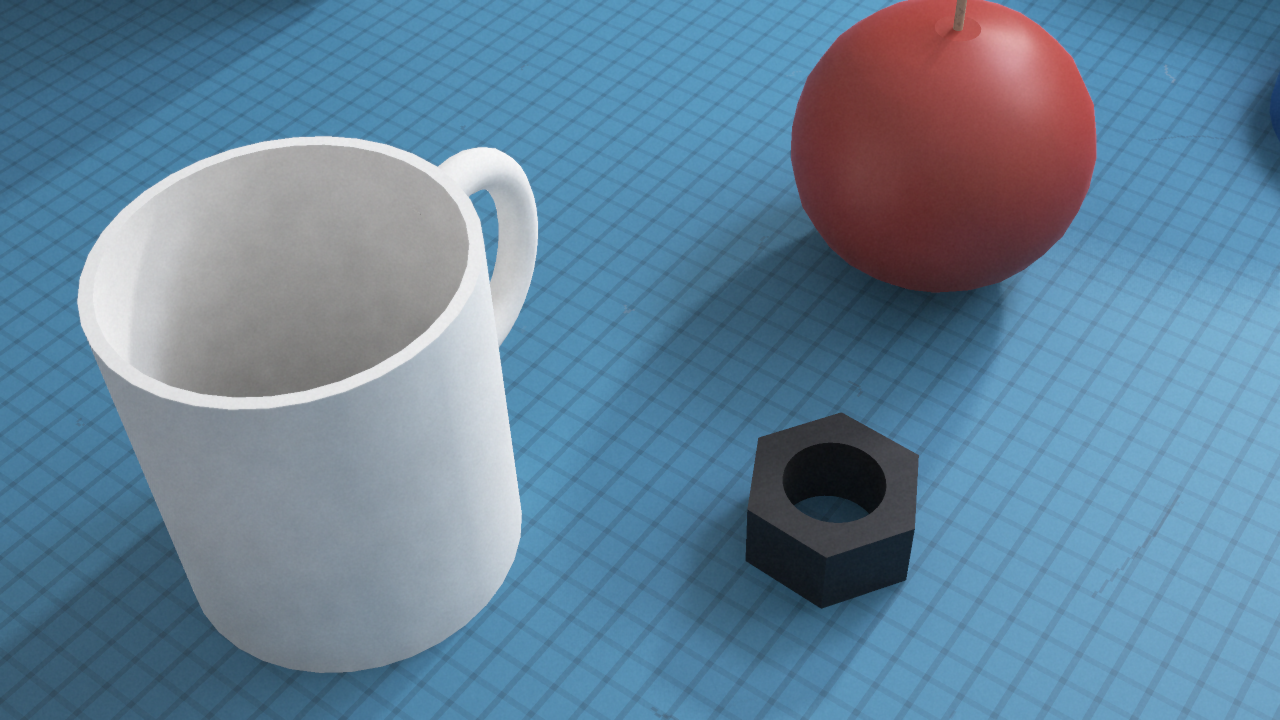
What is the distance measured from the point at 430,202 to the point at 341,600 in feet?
0.292

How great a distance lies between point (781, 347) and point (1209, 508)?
0.384 feet

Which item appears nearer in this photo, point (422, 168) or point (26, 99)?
point (422, 168)

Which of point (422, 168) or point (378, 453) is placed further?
point (422, 168)

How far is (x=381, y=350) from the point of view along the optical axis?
0.378 metres

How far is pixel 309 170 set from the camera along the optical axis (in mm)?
337

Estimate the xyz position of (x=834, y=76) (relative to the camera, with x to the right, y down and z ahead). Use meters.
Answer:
(0.051, -0.074, 0.389)

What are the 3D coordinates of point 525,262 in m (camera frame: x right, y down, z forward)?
(-0.029, -0.025, 0.379)

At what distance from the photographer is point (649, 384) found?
402mm

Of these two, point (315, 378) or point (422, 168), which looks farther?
point (315, 378)

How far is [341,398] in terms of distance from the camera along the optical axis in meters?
0.280

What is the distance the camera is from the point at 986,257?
38.4cm

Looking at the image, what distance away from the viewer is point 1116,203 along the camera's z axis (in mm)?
447

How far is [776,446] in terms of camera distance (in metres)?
0.358

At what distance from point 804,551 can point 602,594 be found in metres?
0.050

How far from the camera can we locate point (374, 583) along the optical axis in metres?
0.321

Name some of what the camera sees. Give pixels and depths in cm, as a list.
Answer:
- nut [844, 473]: 36.6 cm

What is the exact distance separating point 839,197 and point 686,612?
0.116 metres
